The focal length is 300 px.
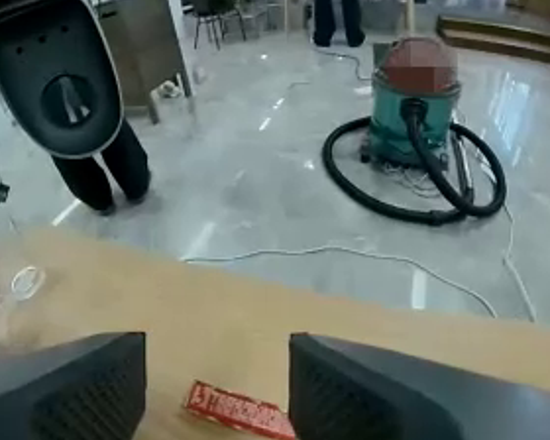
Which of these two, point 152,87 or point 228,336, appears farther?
point 152,87

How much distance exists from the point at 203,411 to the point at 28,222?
4.603 feet

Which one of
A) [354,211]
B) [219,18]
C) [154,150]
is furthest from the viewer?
[219,18]

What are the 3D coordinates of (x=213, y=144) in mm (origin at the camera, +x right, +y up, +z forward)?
(-300, 375, 1406)

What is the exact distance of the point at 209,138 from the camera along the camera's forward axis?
4.767 feet

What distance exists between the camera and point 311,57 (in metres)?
2.252

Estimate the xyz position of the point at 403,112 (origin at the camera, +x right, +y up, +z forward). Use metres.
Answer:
(0.456, 0.359, 0.977)

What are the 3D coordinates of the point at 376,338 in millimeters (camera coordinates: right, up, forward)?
(93, -107, 264)

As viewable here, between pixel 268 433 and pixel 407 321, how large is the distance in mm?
159

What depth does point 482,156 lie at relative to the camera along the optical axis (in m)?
1.163

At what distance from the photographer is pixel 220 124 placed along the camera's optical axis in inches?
61.32

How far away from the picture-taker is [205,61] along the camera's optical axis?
252.3cm

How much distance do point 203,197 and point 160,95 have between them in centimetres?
128.5

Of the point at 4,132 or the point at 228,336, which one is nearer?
the point at 228,336

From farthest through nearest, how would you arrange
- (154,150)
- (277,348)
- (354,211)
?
(154,150)
(354,211)
(277,348)

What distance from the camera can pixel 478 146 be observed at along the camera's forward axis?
3.800ft

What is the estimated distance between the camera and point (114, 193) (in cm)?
119.5

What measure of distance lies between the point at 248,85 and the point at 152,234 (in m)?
1.389

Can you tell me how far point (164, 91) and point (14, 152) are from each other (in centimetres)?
126.7

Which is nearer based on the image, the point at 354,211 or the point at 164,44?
the point at 354,211

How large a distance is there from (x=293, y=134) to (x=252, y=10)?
8.740 feet

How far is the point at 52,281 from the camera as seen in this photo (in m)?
0.314

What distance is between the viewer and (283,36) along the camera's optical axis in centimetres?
289.4
